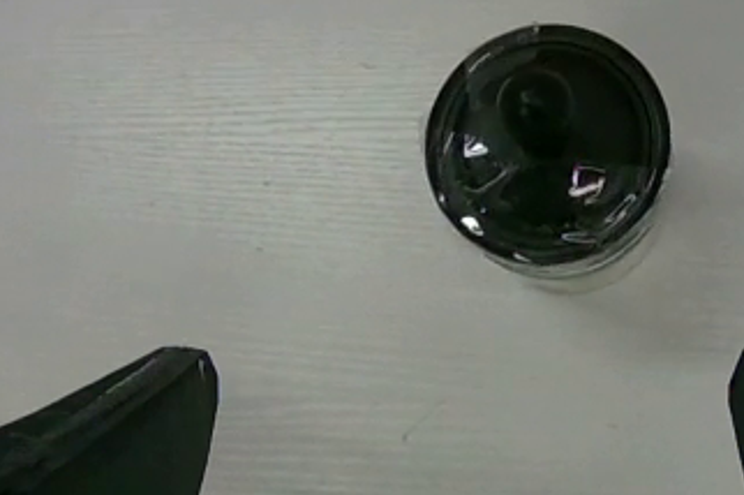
Could you tell me the width of the black cap?
A) 20 cm
B) 38 cm
C) 11 cm
D) 6 cm
D
What's the distance to the black cap from the camera position?
A) 9 cm
B) 2 cm
C) 19 cm
D) 4 cm
C
